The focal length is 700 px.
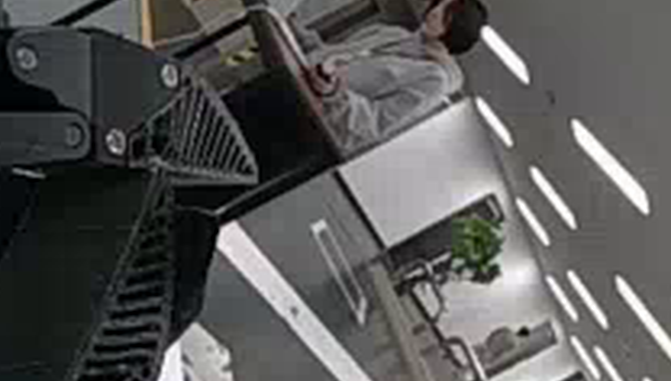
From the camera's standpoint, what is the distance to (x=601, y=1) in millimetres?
4688

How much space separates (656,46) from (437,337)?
493.8 cm

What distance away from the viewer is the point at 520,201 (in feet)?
28.398

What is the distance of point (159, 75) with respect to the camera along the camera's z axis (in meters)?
0.193

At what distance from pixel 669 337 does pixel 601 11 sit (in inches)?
141.40

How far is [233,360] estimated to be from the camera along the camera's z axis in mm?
3189

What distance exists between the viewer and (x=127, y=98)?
0.181 meters

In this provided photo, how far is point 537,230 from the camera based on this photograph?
27.949 ft

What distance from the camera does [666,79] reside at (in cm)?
418.5

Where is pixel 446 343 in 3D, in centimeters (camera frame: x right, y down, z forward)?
(132.4, 182.4, 817.2)

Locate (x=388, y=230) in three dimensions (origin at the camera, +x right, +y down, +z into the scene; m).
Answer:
(0.673, 0.496, 8.626)

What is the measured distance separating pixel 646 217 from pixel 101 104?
6.151 metres

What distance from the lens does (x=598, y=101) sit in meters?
5.561

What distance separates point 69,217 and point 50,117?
2.7 centimetres

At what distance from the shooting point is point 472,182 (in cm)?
872.1

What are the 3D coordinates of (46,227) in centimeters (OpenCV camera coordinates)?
(-6.5, 0.9, 17.6)
